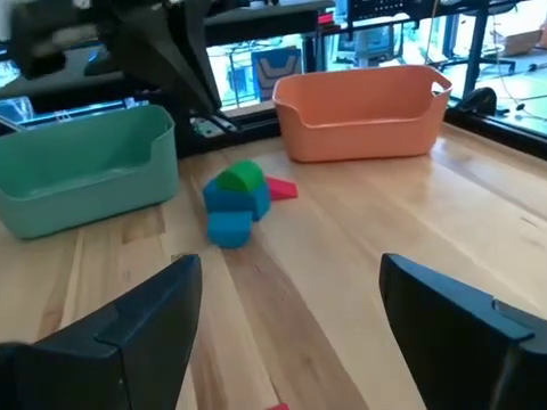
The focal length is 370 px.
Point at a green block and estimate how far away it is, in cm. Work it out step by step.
Position in the image: (242, 178)
Edges: (218, 176), (263, 176)
Size in pixels = 263 - 218 = 45 px
Actual size ~ 4.4 cm
Depth = focal length * actual size / size in pixels = 370 * 4.4 / 45 = 36.2 cm
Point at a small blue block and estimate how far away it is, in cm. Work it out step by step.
Position in the image: (228, 223)
Edges: (207, 230), (250, 230)
Size in pixels = 250 - 207 = 43 px
Actual size ~ 3.7 cm
Depth = focal length * actual size / size in pixels = 370 * 3.7 / 43 = 31.8 cm
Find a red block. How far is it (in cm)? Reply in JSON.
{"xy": [284, 191], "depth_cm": 39.3}
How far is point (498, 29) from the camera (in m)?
3.460
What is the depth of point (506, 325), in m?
0.064
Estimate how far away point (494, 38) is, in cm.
344.5
